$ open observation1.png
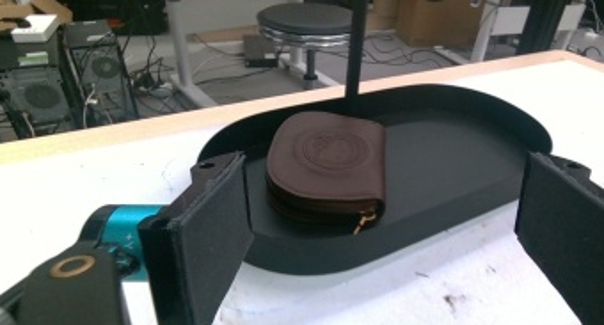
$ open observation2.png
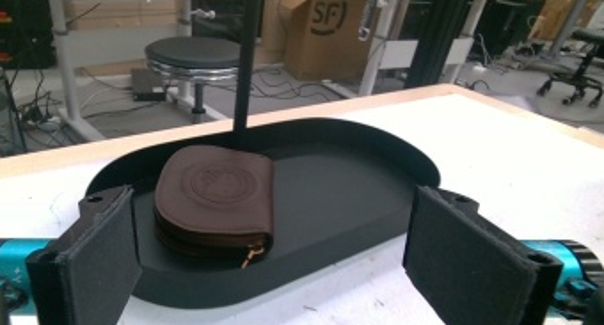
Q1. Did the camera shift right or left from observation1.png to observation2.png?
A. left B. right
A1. B

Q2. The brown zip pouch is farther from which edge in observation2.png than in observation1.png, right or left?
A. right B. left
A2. A

